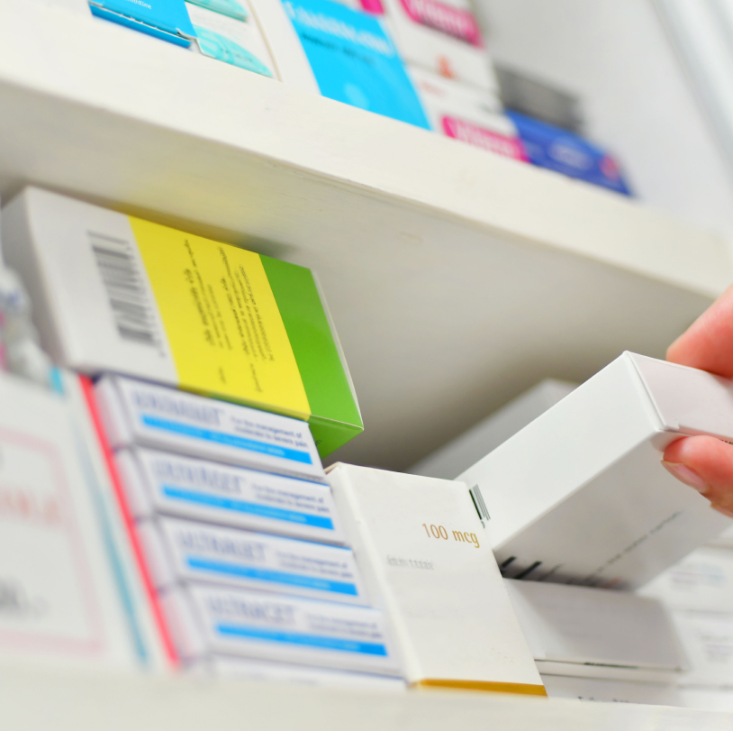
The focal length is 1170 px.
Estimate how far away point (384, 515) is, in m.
0.604
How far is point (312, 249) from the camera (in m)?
0.689
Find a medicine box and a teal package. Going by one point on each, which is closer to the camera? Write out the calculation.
Medicine box: at (279, 629), depth ~ 51.0 cm
Teal package: at (229, 51), depth ~ 66.3 cm
Comparison: 51.0 < 66.3
Closer to the camera: medicine box
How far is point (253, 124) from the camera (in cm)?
61.7
